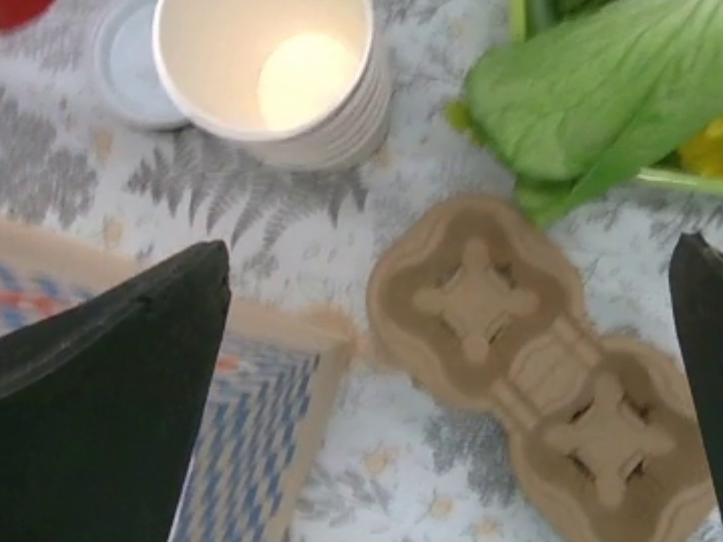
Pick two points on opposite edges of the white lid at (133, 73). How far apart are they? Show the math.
True size ≈ 8.1 cm
Edge pixels: (118, 4), (146, 127)
Apparent size = √((146 - 118)² + (127 - 4)²) = 126 px
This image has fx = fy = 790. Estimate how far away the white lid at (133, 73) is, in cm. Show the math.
Distance from the camera = focal length · true size / apparent size = 790 · 8.1 / 126 = 50.8 cm
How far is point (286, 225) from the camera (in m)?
0.50
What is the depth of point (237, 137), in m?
0.31
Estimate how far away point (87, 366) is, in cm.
9.2
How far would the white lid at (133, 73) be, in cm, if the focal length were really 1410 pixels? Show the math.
Distance from the camera = focal length · true size / apparent size = 1410 · 8.1 / 126 = 90.6 cm
